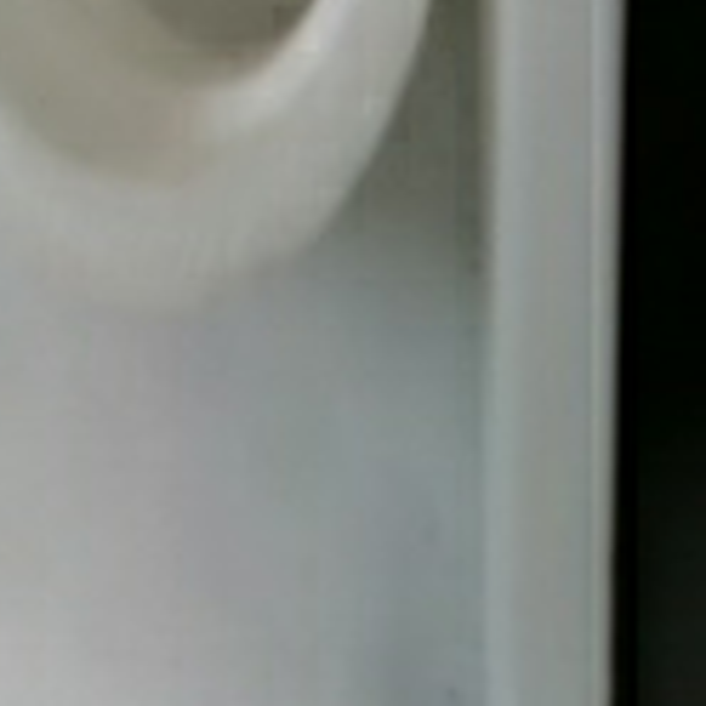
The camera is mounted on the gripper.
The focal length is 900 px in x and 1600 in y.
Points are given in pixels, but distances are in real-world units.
1. How distant is pixel x=344, y=424 from pixel x=333, y=549?
Roughly 0.3 in in a straight line.
2. How distant is pixel x=270, y=25 from pixel x=145, y=532?
Roughly 1.4 in in a straight line.
3. How distant is pixel x=145, y=492 from pixel x=37, y=532?
Roughly 0.5 in in a straight line.
4. How far back from the lens is pixel x=145, y=492?
That's 4.2 in.
5. Can you tell how far pixel x=37, y=532 is from the camera?
The depth is 4.2 in.
6. Pixel x=333, y=549 is how far from the camera?
Approximately 4.1 in.
